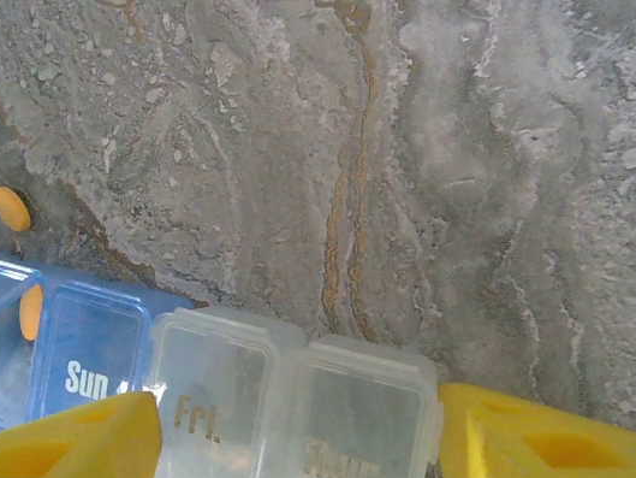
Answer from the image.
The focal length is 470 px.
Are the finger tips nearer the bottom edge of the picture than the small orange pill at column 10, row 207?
yes
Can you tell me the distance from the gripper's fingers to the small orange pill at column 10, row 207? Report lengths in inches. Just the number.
4.1
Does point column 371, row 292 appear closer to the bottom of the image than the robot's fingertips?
no
